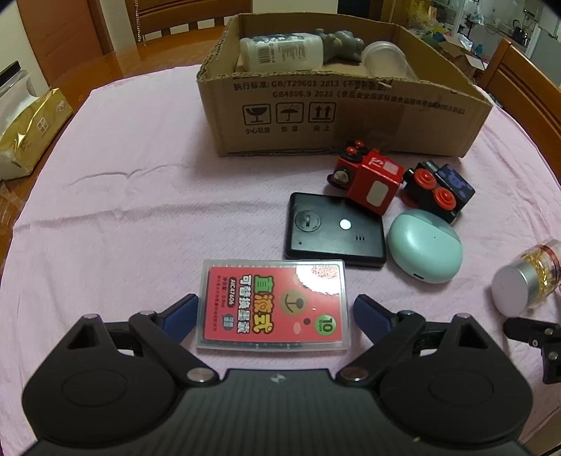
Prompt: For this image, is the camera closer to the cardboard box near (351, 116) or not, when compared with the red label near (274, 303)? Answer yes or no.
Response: No

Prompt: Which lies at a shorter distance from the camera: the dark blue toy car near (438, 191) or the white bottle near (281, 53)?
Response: The dark blue toy car

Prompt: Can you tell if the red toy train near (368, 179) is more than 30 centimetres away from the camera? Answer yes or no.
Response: No

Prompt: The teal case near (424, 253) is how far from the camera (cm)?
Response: 14.8 centimetres

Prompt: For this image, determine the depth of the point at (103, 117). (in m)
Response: 0.263 metres

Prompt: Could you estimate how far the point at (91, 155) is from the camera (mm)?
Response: 226 millimetres

